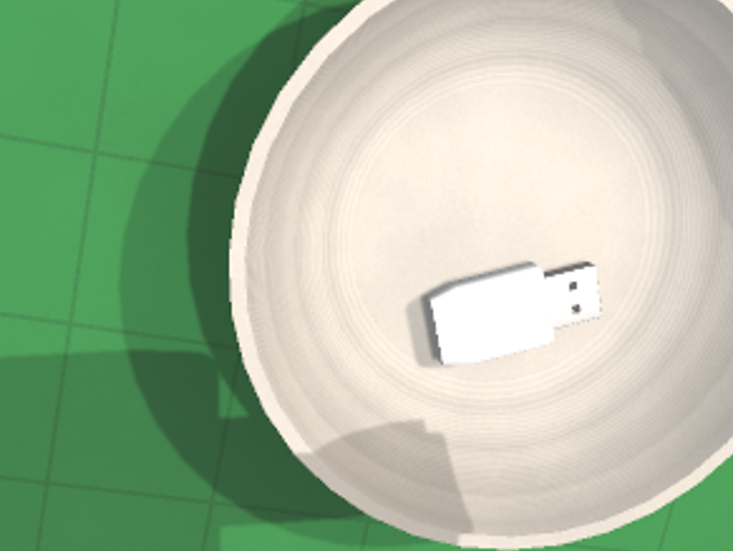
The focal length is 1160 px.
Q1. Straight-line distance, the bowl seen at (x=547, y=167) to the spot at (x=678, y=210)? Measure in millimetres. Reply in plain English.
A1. That's roughly 31mm.

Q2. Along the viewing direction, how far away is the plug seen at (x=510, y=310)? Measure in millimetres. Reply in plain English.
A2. About 252mm.

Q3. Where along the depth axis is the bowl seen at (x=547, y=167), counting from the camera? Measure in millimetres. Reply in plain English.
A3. I'd estimate 254mm.

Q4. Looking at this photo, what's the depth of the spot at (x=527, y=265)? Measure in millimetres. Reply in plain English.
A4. 254mm or so.

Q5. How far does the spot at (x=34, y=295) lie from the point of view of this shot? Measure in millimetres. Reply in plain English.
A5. 242mm.

